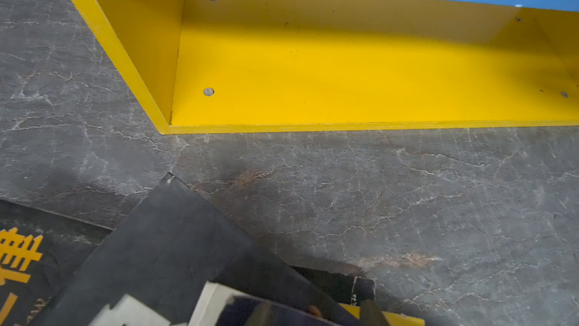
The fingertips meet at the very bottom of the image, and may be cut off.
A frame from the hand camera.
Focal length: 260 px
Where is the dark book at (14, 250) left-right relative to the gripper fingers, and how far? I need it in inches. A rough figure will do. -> left by 7 in
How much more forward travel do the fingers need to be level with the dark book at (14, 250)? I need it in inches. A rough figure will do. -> 2 in
